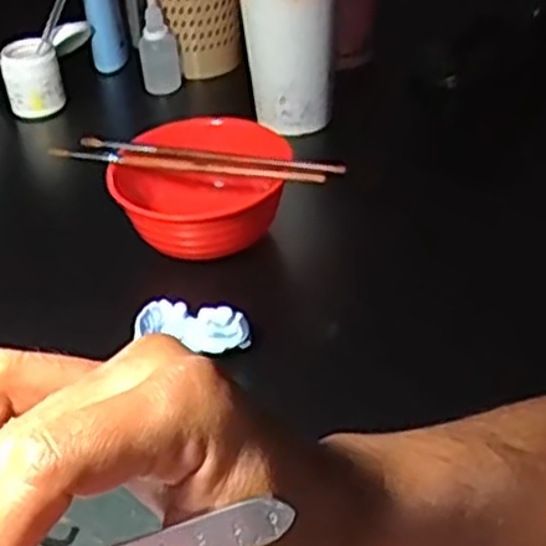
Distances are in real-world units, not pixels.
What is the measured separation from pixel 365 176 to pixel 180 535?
1.842 ft

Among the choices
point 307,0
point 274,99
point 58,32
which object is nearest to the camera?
point 307,0

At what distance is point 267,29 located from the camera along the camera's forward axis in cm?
58.4

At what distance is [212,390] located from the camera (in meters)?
0.225

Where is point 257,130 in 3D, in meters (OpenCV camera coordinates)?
(-0.010, -0.090, 0.544)

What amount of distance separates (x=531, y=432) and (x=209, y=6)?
0.484m

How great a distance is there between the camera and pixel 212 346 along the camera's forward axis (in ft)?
1.472

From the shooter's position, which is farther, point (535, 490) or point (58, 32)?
point (58, 32)

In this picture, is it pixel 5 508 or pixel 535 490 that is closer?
pixel 5 508

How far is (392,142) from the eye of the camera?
71.9 cm

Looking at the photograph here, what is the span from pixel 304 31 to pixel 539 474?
373 millimetres

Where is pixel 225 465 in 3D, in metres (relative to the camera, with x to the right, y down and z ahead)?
(-0.013, 0.051, 0.226)

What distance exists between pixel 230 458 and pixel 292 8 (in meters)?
0.405

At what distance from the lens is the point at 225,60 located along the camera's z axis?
2.324 ft

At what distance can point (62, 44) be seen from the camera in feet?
2.246

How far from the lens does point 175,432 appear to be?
218mm

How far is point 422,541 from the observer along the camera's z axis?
0.896ft

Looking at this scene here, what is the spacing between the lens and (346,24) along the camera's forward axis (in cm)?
69.0

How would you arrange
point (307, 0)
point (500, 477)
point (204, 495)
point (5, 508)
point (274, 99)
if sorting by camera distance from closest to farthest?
point (5, 508) → point (204, 495) → point (500, 477) → point (307, 0) → point (274, 99)

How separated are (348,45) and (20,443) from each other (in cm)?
55.3

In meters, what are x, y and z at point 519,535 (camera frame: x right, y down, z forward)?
(0.082, 0.088, 0.289)

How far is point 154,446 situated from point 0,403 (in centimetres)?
5.6

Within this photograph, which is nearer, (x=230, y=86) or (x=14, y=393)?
(x=14, y=393)
